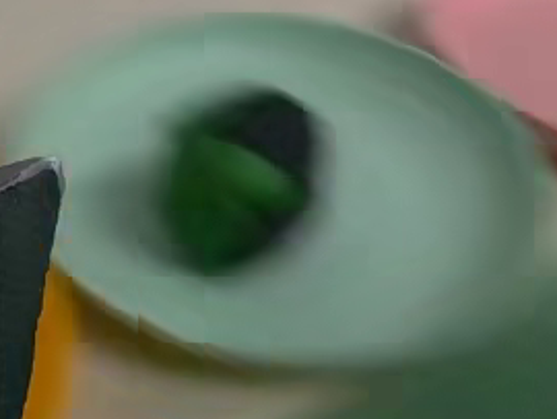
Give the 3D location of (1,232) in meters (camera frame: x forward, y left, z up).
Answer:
(0.082, 0.028, -0.002)

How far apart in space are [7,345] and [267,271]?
193 millimetres

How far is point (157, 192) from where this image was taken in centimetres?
29.6

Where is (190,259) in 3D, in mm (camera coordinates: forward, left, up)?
(275, 29, -16)

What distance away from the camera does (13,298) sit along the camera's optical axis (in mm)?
86

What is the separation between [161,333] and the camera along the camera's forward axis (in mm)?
241

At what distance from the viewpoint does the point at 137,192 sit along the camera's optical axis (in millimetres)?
295

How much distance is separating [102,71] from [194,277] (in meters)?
0.106

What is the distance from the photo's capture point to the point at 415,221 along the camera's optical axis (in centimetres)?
30.2

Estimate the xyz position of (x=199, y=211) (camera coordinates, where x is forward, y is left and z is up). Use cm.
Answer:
(26.0, 2.5, 0.0)

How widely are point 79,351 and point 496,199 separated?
0.526 feet

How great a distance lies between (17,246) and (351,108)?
0.272m

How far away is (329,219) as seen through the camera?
298 millimetres

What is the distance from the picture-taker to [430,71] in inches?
13.81

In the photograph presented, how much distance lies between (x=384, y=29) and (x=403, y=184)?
0.130 meters

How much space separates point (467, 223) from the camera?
301 millimetres

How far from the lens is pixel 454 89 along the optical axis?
0.344m
